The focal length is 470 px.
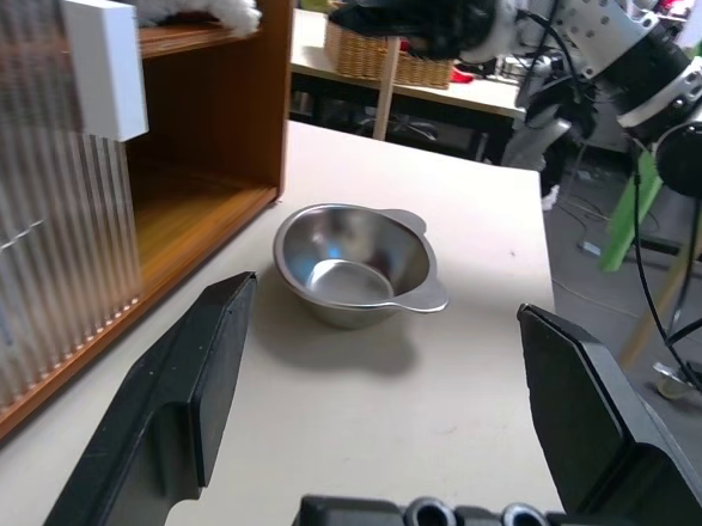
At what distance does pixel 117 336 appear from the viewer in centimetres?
28.8

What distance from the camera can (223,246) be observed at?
1.306 feet

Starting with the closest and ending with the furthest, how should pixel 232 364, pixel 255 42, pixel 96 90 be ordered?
pixel 232 364 < pixel 96 90 < pixel 255 42

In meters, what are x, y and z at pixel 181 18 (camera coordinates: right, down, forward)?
(-0.111, -0.160, 0.310)

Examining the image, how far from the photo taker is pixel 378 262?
0.385m

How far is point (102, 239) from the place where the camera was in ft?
0.816

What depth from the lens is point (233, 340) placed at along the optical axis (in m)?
0.091

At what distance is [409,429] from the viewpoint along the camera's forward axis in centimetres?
26.3

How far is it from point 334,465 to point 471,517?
0.193 meters

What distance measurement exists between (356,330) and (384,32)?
0.202 m

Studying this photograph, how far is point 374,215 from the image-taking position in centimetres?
38.2

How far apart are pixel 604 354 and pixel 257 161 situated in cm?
40.7

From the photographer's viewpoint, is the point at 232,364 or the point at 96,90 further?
the point at 96,90

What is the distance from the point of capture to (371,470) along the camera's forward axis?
23.8 centimetres

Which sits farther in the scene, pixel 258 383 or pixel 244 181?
pixel 244 181

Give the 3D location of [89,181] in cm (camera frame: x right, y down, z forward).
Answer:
(-12.6, -4.0, 22.9)

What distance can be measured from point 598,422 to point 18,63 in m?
0.220

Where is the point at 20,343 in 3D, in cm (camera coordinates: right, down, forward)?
(-14.9, 3.7, 21.4)

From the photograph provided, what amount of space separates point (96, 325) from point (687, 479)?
0.268 metres

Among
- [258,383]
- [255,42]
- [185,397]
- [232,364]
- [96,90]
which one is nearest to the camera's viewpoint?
[185,397]

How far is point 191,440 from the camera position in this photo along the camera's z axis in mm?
71

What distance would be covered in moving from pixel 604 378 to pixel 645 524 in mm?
22

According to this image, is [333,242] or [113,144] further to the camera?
[333,242]
